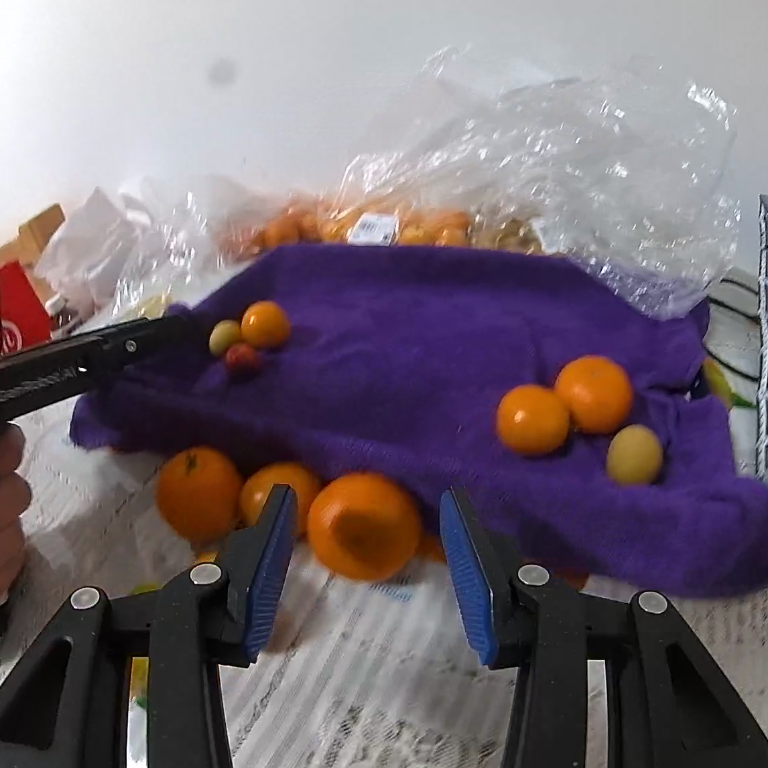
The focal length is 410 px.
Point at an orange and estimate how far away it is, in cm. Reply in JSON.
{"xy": [365, 532], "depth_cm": 13.6}
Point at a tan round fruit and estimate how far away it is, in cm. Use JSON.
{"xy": [633, 460], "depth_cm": 14.5}
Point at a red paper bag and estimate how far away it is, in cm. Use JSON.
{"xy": [26, 324], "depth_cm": 58.5}
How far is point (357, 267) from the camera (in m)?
0.33
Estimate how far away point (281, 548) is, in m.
0.10
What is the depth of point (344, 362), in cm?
25.8
